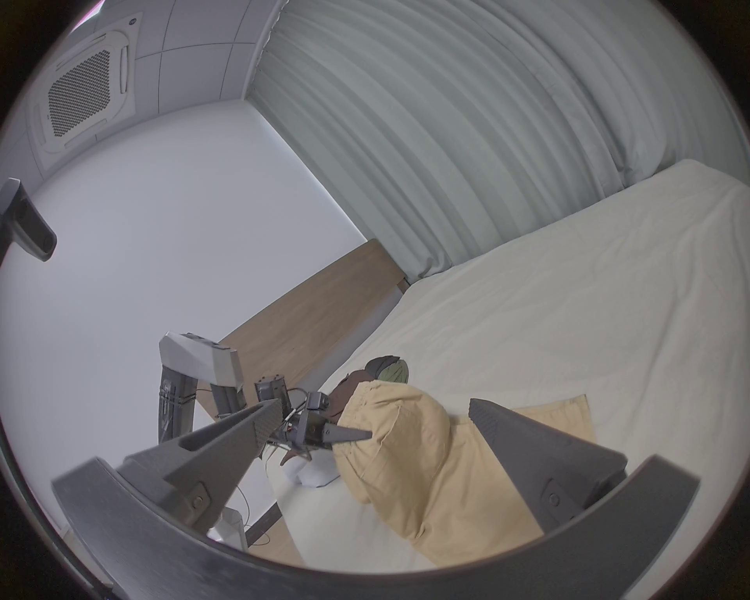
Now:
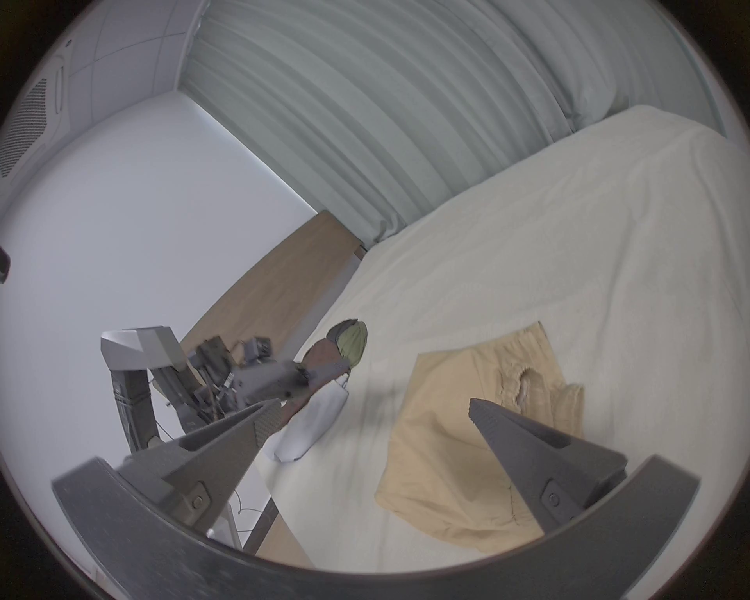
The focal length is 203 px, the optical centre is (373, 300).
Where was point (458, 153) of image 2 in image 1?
[512, 200]
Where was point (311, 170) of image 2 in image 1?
[366, 200]
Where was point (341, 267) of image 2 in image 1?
[383, 298]
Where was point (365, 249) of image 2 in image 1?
[408, 282]
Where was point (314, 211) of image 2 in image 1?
[364, 238]
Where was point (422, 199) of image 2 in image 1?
[472, 241]
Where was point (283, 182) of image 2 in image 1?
[337, 207]
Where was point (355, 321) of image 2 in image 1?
[397, 359]
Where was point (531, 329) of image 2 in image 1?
[576, 400]
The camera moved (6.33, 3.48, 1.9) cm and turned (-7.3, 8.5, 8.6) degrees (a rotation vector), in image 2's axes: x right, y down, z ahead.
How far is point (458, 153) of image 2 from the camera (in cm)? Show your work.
In image 1: (512, 200)
Lens distortion: too large to triangulate
Depth ≈ 86.1 cm
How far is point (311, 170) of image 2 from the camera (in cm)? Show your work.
In image 1: (366, 200)
Lens distortion: too large to triangulate
Depth ≈ 121.7 cm
